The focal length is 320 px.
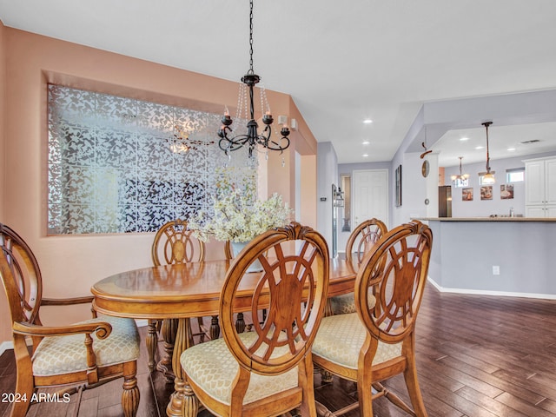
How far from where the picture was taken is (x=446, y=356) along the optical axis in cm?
235

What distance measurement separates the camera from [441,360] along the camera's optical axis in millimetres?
2275

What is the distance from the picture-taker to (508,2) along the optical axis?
230 cm

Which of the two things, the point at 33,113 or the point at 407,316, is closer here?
the point at 407,316

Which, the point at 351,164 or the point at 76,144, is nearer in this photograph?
the point at 76,144

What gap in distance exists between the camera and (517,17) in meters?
2.47

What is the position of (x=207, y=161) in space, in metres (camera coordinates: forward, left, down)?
(3.71, 0.83, -0.55)

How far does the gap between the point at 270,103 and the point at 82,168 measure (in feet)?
7.09

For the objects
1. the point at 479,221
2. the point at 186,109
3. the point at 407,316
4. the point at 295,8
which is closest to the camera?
the point at 407,316

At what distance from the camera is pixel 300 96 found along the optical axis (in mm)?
4098

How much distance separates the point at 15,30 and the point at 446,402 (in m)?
4.06

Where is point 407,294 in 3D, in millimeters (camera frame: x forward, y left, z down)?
(1426, -581, 389)

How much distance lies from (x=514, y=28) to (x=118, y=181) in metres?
3.78

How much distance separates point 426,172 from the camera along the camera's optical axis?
5.74m

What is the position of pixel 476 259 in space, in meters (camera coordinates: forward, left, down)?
(4.32, -2.71, 0.69)

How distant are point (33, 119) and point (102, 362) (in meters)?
2.25

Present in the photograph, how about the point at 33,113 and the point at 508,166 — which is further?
the point at 508,166

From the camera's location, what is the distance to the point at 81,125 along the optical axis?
9.79ft

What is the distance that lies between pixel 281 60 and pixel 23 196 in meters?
2.56

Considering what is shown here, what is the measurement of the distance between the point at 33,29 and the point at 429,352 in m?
4.07

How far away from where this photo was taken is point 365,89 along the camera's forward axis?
383cm

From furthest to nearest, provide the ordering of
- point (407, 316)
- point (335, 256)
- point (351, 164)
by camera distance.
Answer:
point (351, 164)
point (335, 256)
point (407, 316)

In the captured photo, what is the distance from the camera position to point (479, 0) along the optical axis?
7.46ft
